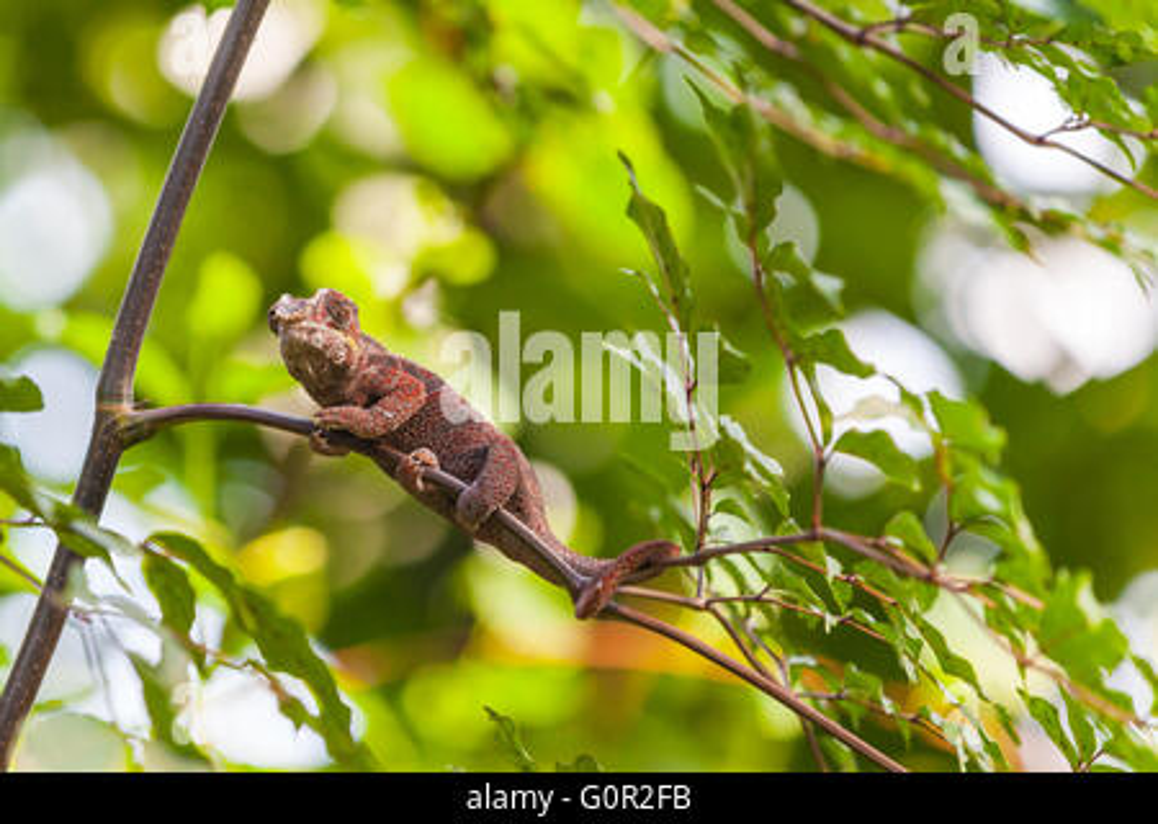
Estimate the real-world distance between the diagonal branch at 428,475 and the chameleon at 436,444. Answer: 6.5 centimetres
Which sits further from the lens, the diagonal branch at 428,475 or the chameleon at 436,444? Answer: The chameleon
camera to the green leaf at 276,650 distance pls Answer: 35.1 centimetres
